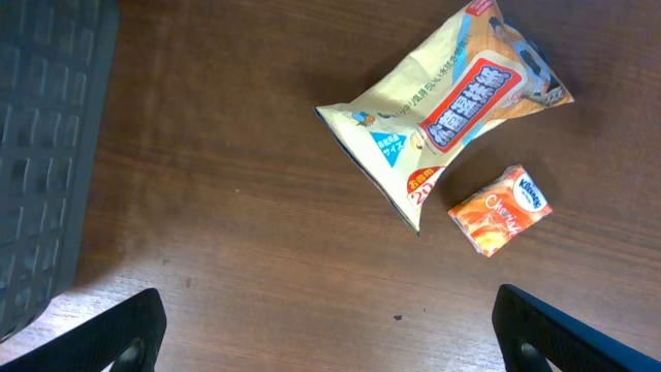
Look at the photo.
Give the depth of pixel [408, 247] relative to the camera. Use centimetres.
That's 33.5 cm.
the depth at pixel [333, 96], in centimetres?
Estimated at 32.8 cm.
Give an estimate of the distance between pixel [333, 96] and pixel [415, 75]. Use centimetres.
roughly 8.0 cm
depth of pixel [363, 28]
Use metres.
Looks like 0.324 m.
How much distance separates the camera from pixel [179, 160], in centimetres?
About 33.4 cm from the camera.
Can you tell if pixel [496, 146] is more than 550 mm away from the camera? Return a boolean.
false
